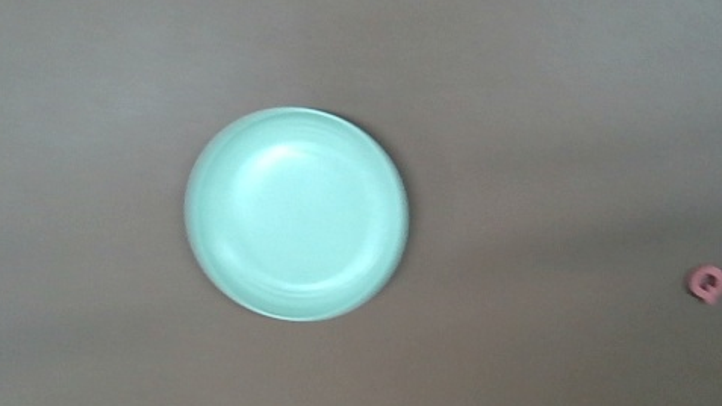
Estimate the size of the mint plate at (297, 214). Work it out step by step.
Actual size ≈ 20.7 cm
Edges: (185, 214), (409, 214)
Size in pixels = 409 − 185 = 224 px
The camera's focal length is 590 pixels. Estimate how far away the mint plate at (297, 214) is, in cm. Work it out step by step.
Distance from the camera = focal length × actual size ÷ size in pixels = 590 × 20.7 ÷ 224 = 54.5 cm
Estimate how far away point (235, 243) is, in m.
0.570
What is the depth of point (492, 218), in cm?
56.6
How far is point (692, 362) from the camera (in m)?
0.599
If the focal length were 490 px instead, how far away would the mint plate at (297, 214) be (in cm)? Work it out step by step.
Distance from the camera = focal length × actual size ÷ size in pixels = 490 × 20.7 ÷ 224 = 45.3 cm
